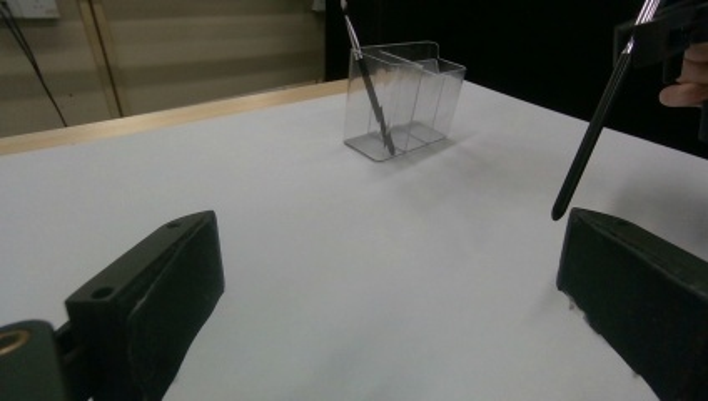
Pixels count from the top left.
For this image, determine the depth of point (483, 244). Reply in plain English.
By my estimate, point (483, 244) is 28.2 cm from the camera.
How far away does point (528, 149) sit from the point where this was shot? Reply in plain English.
The z-distance from the camera to point (528, 149) is 44.1 cm.
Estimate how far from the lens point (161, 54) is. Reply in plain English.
The distance between the camera and point (161, 54) comes out to 130.8 cm.
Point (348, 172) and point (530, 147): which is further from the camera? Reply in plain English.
In terms of distance to the camera, between point (348, 172) and point (530, 147) the larger belongs to point (530, 147).
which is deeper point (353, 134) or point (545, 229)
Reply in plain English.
Of point (353, 134) and point (545, 229), the more remote from the camera is point (353, 134).
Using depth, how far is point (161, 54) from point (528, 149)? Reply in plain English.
Straight-line distance, point (161, 54) to point (528, 149): 134.6 cm.
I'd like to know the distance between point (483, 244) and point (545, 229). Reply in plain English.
The direct distance between point (483, 244) and point (545, 229) works out to 6.8 cm.
